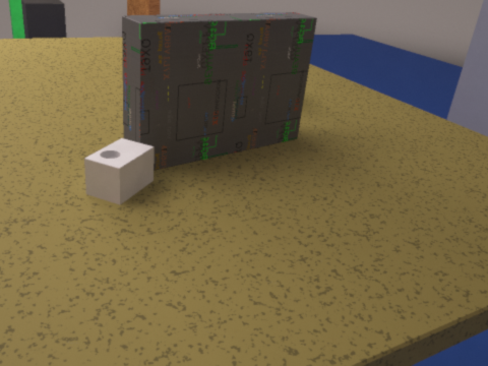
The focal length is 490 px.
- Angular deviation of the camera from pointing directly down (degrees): 63
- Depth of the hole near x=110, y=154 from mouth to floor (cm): 0.7
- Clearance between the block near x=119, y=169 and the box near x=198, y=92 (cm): 0.5
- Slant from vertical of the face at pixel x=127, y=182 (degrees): 0
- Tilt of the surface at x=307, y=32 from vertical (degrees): 0
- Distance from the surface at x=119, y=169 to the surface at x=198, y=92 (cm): 13.8
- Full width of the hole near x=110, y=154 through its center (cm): 2.0
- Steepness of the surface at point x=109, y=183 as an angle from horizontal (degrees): 90
